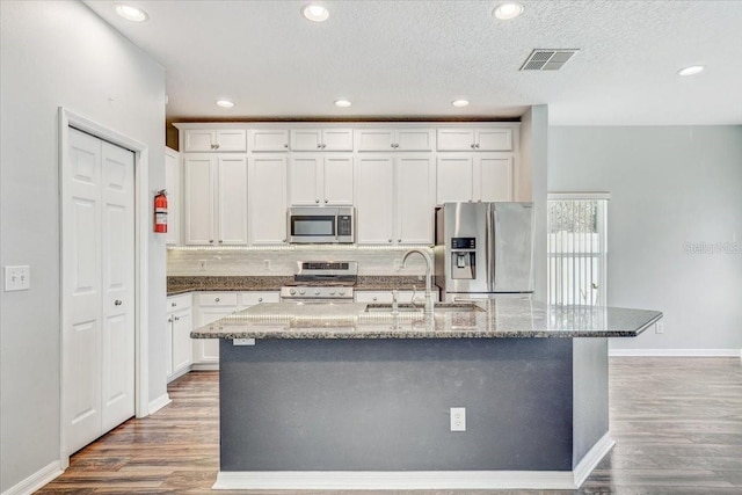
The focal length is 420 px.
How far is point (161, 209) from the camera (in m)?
3.260
